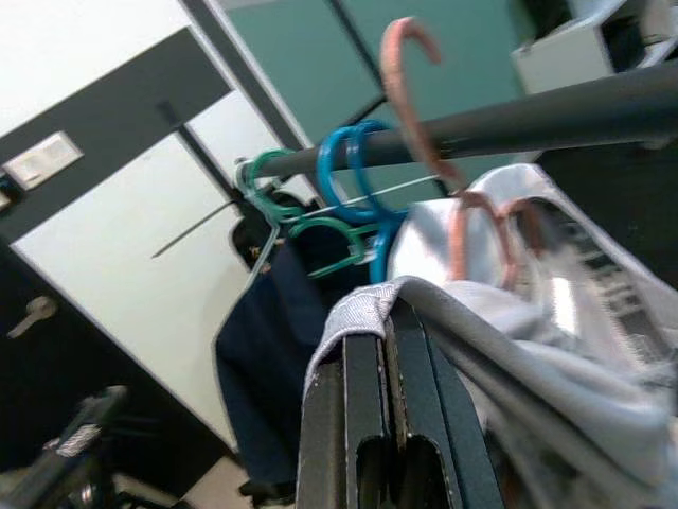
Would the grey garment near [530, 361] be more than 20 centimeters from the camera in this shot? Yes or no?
No
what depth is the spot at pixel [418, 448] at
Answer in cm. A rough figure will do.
7
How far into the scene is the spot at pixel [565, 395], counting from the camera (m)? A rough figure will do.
0.10
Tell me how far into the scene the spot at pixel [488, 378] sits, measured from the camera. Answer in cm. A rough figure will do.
10
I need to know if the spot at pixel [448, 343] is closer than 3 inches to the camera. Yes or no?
No
